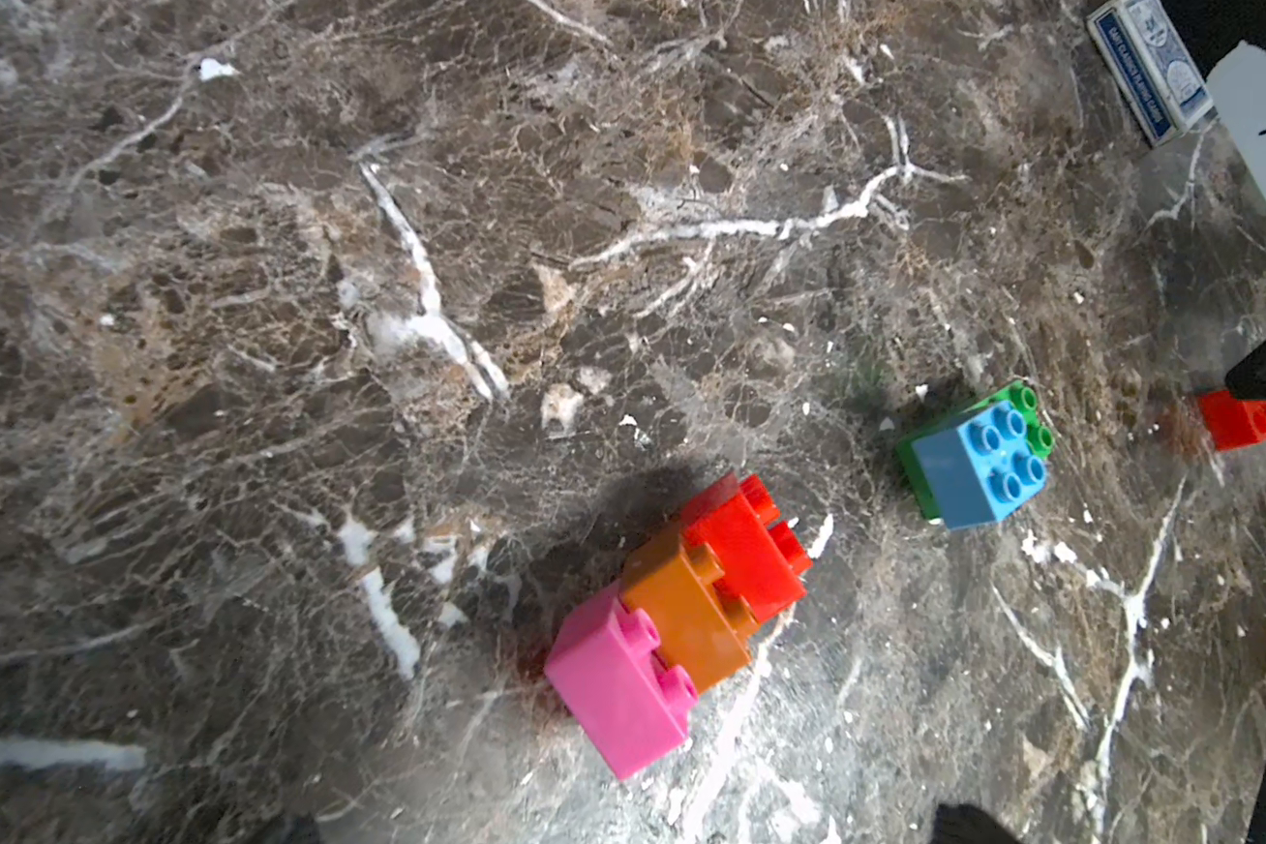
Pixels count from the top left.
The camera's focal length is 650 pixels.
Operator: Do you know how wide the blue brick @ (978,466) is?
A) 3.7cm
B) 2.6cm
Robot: A) 3.7cm
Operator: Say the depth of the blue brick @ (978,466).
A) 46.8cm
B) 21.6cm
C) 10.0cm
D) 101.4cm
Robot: B) 21.6cm
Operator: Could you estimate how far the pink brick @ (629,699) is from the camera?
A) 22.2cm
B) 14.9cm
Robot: B) 14.9cm
